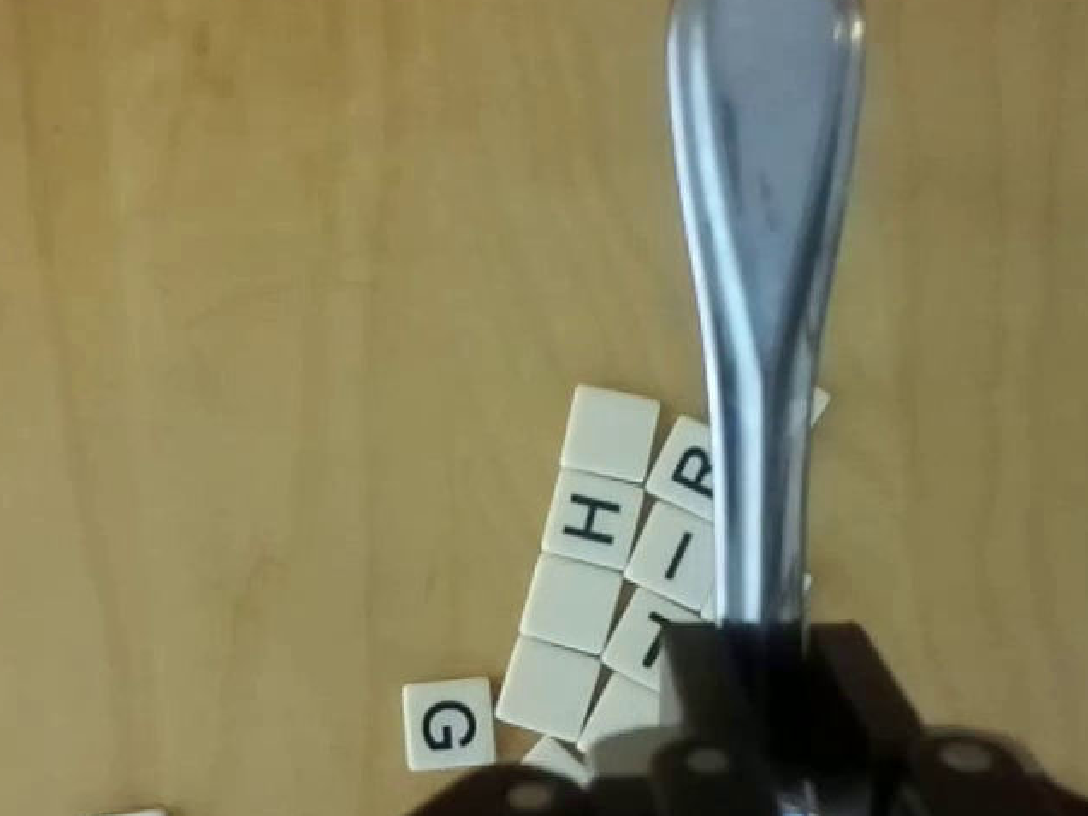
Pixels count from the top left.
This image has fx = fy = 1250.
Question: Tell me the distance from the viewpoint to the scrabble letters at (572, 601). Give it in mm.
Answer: 272

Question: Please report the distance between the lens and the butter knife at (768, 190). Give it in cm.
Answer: 14.7

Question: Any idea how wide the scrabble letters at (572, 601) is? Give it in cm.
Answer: 1.9

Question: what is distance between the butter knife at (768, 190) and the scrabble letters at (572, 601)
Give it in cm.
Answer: 13.7

